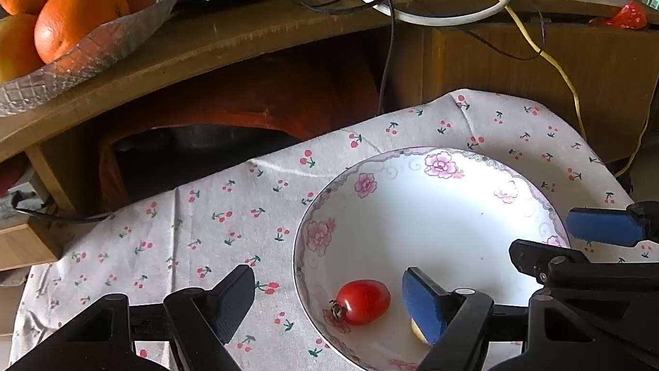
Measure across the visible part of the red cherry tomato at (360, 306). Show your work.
Real size ≈ 2.7 cm
Edges: (360, 279), (360, 326)
Size in the image = 326 − 279 = 47 px
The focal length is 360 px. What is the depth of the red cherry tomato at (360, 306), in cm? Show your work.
Distance from the camera = focal length × real size ÷ size in the image = 360 × 2.7 ÷ 47 = 20.7 cm
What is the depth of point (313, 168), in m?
0.314
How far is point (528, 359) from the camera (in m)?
0.061
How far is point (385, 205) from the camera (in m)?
0.266
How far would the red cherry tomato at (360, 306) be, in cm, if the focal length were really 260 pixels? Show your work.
Distance from the camera = focal length × real size ÷ size in the image = 260 × 2.7 ÷ 47 = 14.9 cm
